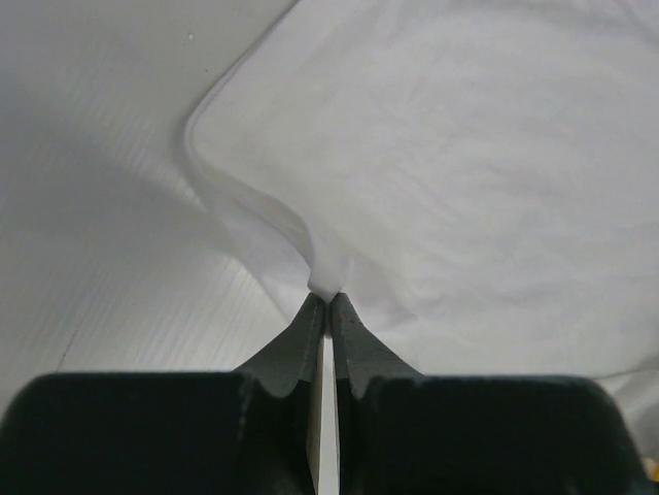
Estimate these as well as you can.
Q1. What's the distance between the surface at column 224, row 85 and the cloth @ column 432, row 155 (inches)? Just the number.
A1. 5.0

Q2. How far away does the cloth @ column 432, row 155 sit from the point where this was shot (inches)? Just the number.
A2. 9.6

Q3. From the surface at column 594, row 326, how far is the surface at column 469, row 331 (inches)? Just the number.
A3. 6.5

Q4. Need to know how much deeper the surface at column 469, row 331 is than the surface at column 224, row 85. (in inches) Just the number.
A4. 4.3

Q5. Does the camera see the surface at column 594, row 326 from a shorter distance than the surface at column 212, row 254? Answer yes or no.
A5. No.

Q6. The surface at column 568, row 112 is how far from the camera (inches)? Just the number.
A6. 11.6

